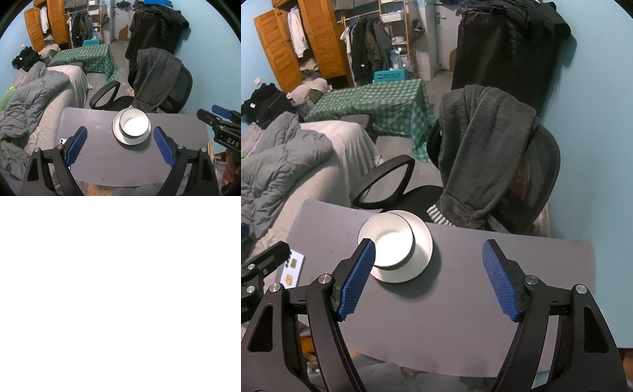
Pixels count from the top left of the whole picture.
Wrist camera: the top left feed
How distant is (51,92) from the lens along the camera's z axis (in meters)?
0.691

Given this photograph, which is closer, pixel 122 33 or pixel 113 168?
pixel 113 168

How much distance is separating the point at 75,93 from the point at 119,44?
201.6cm

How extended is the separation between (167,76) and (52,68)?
4.486 ft

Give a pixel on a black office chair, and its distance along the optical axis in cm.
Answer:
[177, 90], 48.8 cm

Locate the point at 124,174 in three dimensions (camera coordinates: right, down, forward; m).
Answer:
(0.021, 0.315, 0.307)

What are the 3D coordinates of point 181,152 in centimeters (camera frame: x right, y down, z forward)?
(5.7, 4.7, 6.2)

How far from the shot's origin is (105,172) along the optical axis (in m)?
0.307

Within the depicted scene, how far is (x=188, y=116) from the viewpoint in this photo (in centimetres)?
46.3

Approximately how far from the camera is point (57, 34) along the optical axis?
1.275m

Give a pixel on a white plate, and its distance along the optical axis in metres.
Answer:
(120, 138), 0.352 metres

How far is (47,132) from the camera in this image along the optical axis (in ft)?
1.922

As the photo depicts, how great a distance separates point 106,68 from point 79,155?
50.74 inches

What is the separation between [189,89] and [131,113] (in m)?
0.382

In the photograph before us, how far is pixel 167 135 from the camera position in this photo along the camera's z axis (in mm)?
405

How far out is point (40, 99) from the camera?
2.022 feet

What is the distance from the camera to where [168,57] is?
429 mm

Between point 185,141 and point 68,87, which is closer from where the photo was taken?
point 185,141

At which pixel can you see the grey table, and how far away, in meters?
(105,158), 0.343 meters

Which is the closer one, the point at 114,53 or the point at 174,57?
the point at 174,57
